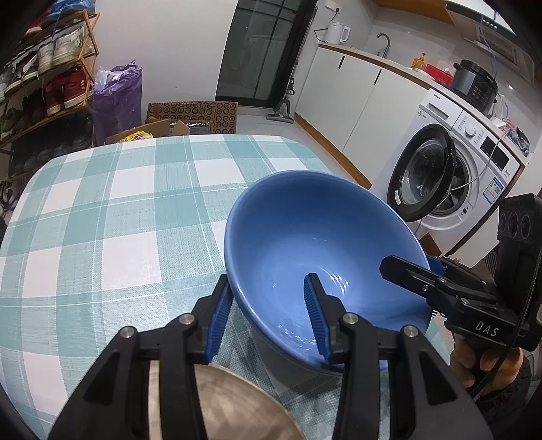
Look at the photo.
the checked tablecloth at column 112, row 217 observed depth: 22.8 cm
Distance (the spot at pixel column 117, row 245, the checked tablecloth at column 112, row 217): 5.2 cm
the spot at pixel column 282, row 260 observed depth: 18.7 cm
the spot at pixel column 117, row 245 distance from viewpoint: 20.6 cm
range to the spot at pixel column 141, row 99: 70.2 cm
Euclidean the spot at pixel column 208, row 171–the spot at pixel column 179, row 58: 85.8 cm
